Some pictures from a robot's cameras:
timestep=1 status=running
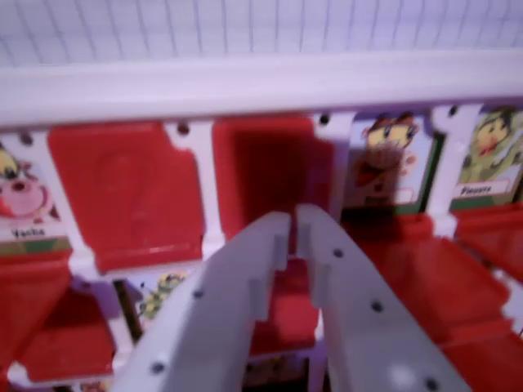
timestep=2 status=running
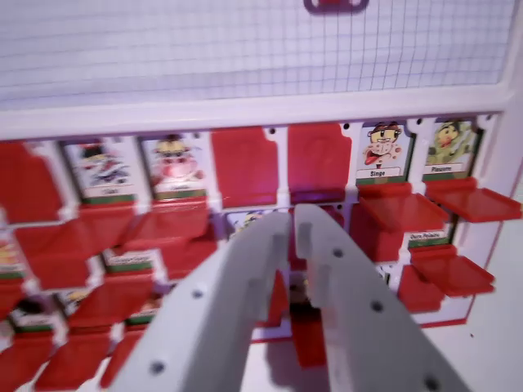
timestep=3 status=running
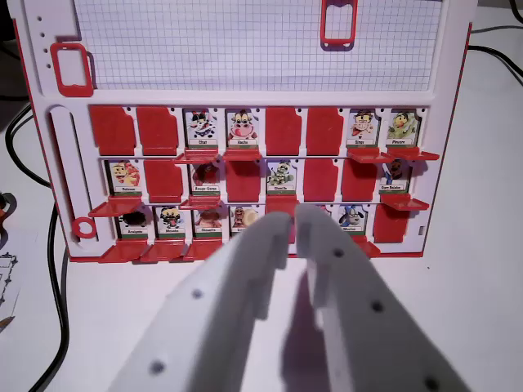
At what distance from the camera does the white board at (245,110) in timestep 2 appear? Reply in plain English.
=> 11.1 cm.
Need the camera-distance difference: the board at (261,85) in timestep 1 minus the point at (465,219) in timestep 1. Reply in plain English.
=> About -2.2 cm.
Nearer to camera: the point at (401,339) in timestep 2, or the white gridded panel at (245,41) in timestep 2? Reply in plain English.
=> The point at (401,339) in timestep 2, by the look of it.
